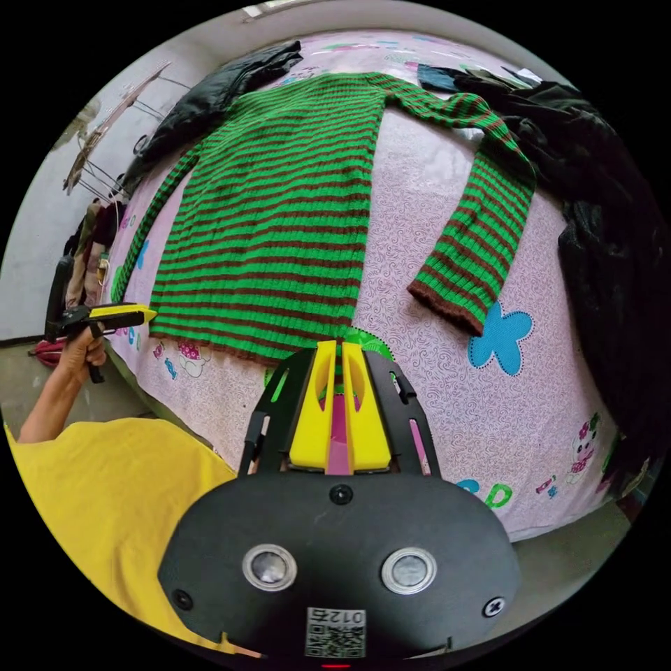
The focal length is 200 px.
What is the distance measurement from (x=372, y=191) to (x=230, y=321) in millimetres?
226

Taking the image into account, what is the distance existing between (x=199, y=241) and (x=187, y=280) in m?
0.061

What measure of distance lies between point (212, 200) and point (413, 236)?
0.295m

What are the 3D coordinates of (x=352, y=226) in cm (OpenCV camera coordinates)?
(1.7, -11.2, 17.3)

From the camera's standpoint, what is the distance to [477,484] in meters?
0.161

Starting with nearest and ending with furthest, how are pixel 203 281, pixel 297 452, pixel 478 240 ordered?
pixel 297 452 < pixel 478 240 < pixel 203 281

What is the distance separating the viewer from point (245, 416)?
239 mm

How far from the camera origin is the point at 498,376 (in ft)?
0.513

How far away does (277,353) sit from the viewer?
0.675 feet

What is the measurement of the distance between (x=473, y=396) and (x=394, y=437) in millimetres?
152

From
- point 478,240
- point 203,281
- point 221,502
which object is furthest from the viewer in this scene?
point 203,281

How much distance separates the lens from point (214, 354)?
0.247 metres

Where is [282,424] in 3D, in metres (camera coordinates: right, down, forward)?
(-0.020, 0.031, 0.069)

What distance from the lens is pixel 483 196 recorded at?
0.132 metres

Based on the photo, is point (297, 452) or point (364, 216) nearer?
point (297, 452)

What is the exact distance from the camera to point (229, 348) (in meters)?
0.228

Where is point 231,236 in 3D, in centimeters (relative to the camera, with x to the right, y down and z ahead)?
(-13.4, -13.6, 21.4)

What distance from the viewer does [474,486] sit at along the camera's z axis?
162 millimetres

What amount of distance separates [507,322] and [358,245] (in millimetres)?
170

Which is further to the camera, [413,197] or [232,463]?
[232,463]

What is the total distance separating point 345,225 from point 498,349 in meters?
0.195

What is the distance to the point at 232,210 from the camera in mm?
214
